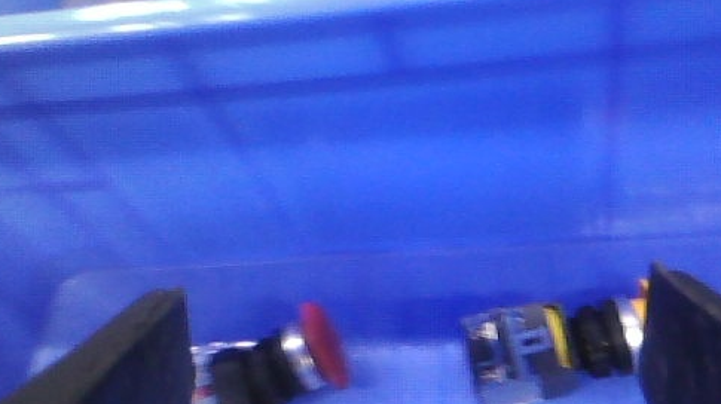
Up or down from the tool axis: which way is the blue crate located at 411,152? Down.
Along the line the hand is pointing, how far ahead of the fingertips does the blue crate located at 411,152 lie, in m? Roughly 0.161m.
